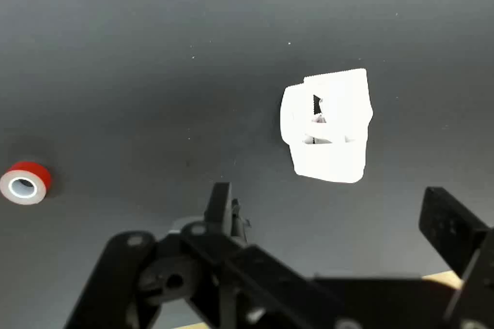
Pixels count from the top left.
Q1. From this photo, how wide is the white cloth at (347, 157)?
A1. It's about 12.8 centimetres across.

Q2. Next, the distance between the black tabletop at (144, 92) and the white cloth at (347, 157).
A2. It's about 27.1 centimetres.

Q3. Range to the white cloth at (347, 157)?
A3. The depth is 45.8 centimetres.

Q4. how far away is the black tabletop at (144, 92) from the camera in this shot
A4. Close to 44.7 centimetres.

